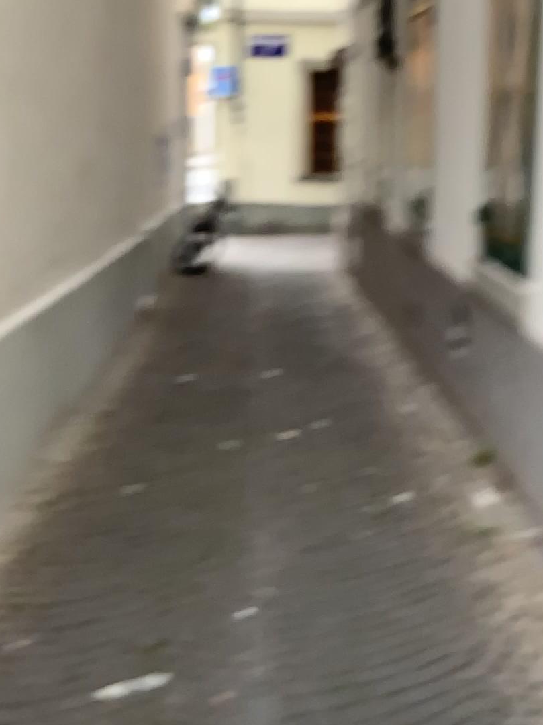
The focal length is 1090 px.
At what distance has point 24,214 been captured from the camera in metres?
4.78

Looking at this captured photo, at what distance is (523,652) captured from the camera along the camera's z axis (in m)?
3.15

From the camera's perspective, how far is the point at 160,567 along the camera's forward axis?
12.7 feet

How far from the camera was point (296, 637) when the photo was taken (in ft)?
10.8

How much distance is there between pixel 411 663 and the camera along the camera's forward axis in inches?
123

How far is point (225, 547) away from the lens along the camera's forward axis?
4068mm

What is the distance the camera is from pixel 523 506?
4.42 m

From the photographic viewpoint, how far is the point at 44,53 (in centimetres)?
506

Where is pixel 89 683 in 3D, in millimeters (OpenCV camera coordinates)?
(-498, 881, 2991)

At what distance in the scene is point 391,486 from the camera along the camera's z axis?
15.5 ft
